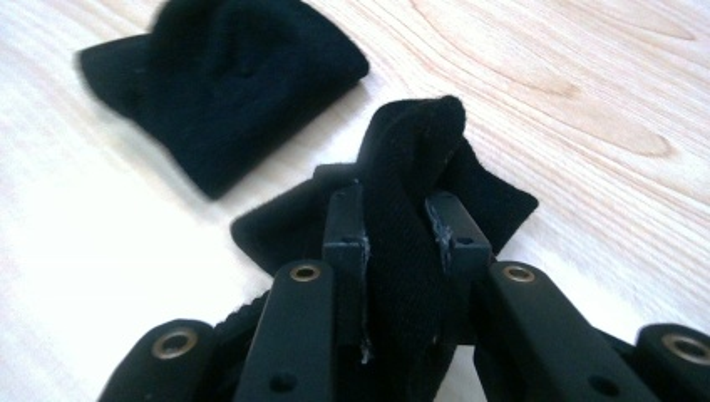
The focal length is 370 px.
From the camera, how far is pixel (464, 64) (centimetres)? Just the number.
16.0
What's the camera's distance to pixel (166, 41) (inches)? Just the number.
5.0
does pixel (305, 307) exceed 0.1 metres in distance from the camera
No.
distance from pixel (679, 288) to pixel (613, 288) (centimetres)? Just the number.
2.1
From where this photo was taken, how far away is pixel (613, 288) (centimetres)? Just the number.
12.1
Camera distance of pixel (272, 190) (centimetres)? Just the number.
13.8
